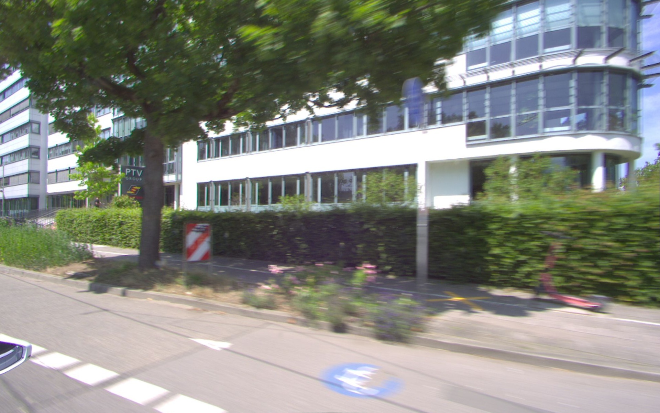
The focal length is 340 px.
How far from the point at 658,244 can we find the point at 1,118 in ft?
244

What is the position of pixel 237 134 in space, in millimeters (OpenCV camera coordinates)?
(-2532, -2037, 9186)

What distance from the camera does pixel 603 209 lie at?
6008mm

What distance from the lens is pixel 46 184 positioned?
44.4 m

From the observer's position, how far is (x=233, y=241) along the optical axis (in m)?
11.9

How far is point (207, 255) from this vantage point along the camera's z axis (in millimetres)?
7330

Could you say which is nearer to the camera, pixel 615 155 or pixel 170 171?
pixel 615 155

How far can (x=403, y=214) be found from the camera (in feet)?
27.2

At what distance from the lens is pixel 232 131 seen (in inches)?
348

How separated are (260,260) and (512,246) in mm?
7443

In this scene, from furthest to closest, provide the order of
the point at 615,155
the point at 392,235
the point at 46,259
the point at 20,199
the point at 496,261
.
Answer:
the point at 20,199
the point at 615,155
the point at 46,259
the point at 392,235
the point at 496,261

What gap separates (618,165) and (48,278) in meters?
20.8

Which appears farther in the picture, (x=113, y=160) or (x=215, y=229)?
(x=215, y=229)

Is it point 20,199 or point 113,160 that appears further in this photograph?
point 20,199

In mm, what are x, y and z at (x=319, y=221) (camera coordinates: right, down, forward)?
(-326, 225, 9675)

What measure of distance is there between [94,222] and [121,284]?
1334 centimetres

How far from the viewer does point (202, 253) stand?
7.23 m

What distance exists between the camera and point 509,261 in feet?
22.3

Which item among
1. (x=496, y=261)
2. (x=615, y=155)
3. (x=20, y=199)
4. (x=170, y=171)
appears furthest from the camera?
(x=20, y=199)

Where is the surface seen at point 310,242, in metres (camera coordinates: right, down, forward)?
(-0.57, 0.84, 9.84)

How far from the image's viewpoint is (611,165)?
13.7 m

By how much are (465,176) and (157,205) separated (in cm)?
1303

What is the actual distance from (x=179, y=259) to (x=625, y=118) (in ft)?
57.5
